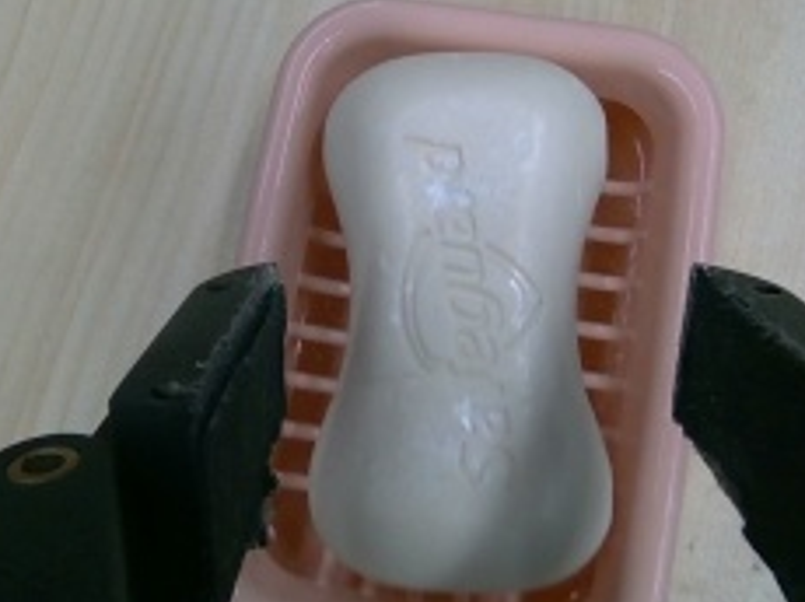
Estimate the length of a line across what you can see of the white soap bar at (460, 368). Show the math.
Actual span ~ 9.0 cm
Edges: (460, 54), (460, 589)
Span in pixels = 589 - 54 = 535 px
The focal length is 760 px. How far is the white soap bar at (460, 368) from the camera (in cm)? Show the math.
Depth = focal length * actual span / span in pixels = 760 * 9.0 / 535 = 12.8 cm
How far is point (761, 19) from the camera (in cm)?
17.3
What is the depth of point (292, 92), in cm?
14.6
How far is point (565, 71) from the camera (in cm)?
13.4
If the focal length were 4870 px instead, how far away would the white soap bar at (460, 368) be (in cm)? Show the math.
Depth = focal length * actual span / span in pixels = 4870 * 9.0 / 535 = 81.9 cm
